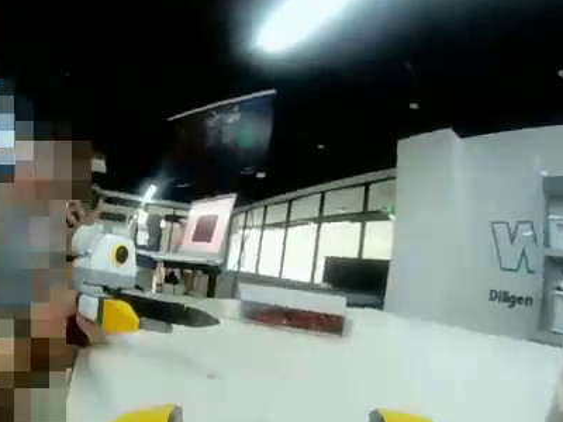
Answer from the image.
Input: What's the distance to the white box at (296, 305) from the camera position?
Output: 61.9 centimetres from the camera.
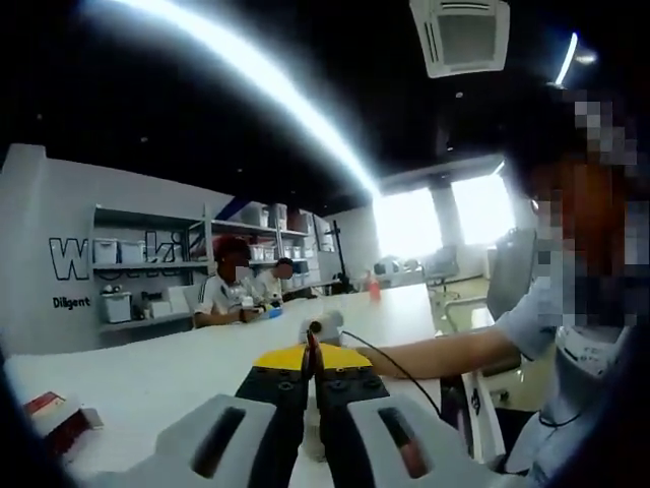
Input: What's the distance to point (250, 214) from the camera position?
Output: 369.8 centimetres from the camera.
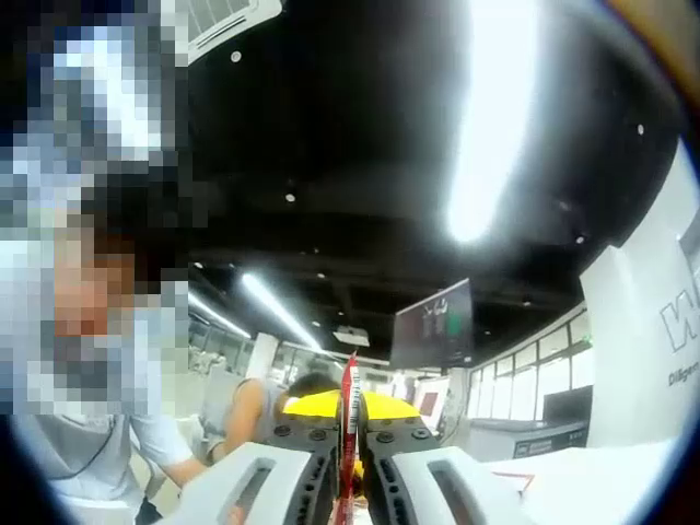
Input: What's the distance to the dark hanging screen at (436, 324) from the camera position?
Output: 99.4 centimetres from the camera.
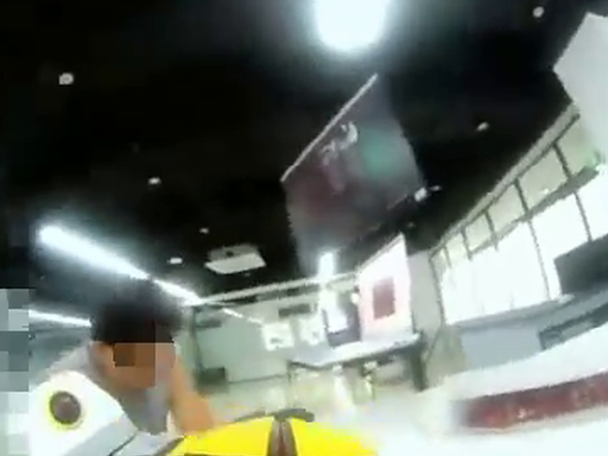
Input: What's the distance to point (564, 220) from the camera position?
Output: 310.6 centimetres from the camera.
